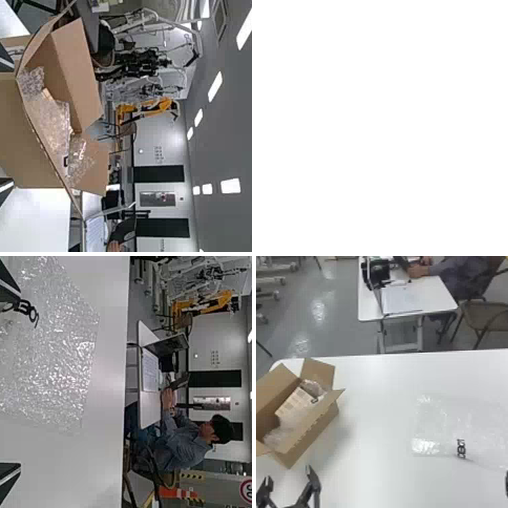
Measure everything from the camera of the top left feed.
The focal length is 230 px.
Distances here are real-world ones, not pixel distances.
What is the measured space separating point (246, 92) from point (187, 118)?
15.938ft

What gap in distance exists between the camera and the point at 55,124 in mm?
397

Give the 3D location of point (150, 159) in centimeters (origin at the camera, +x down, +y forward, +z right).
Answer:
(126.6, 879.8, 92.6)

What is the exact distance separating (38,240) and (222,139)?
18.268 ft

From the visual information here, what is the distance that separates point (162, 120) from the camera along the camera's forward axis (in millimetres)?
8708

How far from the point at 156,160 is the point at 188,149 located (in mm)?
1312

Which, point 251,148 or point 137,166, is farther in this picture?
point 137,166

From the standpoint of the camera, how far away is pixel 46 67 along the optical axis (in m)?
0.405

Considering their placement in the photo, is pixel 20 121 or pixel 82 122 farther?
pixel 82 122

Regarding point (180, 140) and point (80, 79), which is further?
point (180, 140)

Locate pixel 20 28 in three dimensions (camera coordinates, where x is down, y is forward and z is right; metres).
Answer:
(-0.225, 0.507, -0.244)

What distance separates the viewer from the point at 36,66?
15.81 inches

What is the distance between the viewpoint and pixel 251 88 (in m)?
3.866

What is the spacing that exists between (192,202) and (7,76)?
9270 millimetres

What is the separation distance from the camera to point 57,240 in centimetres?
60.5

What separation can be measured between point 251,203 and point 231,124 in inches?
62.11

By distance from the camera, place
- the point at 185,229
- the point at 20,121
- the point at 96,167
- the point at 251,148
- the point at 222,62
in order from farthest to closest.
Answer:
the point at 185,229 > the point at 222,62 > the point at 251,148 > the point at 96,167 > the point at 20,121

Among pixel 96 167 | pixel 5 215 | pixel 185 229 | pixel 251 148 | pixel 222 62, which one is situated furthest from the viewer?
pixel 185 229

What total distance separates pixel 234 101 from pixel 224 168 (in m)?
1.753

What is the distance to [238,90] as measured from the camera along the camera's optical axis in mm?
4393

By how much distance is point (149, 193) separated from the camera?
8.452 m

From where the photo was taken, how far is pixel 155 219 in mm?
8170

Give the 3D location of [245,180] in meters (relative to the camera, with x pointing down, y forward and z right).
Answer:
(1.009, 4.362, 2.211)
